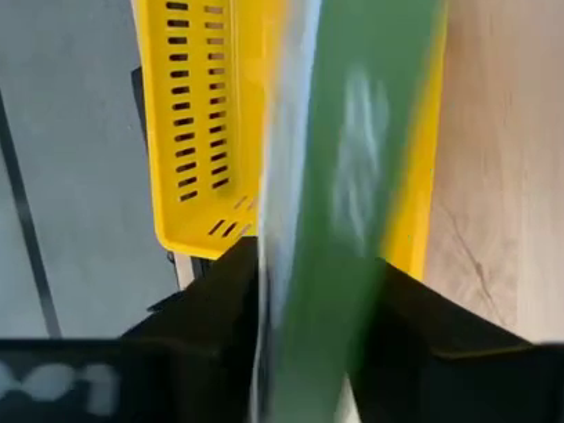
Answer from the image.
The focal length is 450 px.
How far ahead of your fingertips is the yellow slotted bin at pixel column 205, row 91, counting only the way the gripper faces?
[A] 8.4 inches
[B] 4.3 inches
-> B
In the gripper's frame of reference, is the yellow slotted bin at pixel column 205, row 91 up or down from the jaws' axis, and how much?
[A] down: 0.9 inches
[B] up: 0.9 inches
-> B
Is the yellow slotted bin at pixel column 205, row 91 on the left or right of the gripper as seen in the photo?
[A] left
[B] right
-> A
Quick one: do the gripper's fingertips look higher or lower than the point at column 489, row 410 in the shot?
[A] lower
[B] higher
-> B
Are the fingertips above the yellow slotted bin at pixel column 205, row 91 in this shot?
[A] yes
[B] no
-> B
